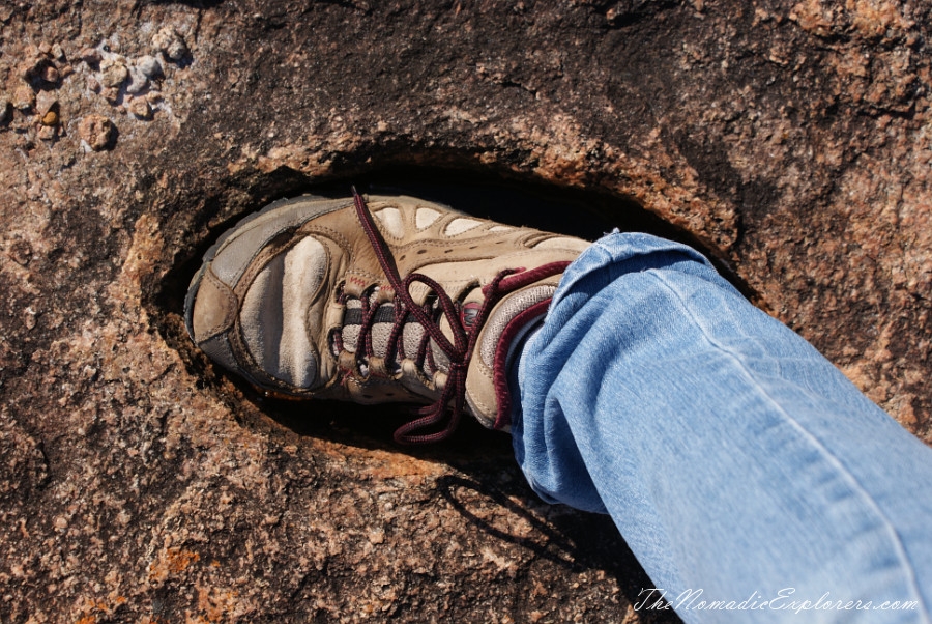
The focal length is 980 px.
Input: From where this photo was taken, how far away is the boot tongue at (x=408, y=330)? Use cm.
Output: 51.5 cm.
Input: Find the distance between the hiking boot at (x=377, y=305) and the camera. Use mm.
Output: 531 mm.
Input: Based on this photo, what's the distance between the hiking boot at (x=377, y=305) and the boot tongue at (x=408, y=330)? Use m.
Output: 0.027 m.
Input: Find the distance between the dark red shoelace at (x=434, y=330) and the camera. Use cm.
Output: 48.7 cm.
